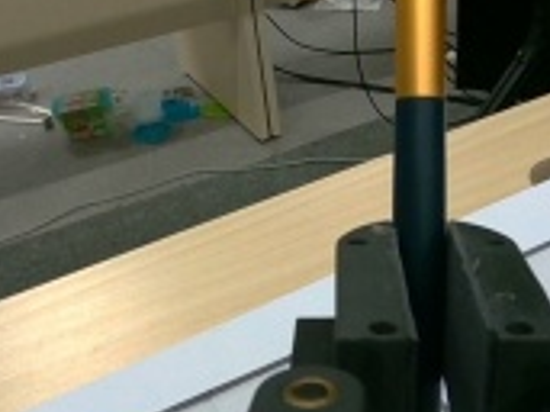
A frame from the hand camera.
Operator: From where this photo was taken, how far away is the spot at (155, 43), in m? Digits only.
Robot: 2.408
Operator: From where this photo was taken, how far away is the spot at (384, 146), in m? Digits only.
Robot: 1.746
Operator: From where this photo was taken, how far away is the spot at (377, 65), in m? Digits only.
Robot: 2.112
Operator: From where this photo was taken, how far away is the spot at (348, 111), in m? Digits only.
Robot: 1.925
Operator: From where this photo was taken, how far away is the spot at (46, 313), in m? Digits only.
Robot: 0.336
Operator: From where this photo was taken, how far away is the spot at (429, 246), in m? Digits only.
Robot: 0.110
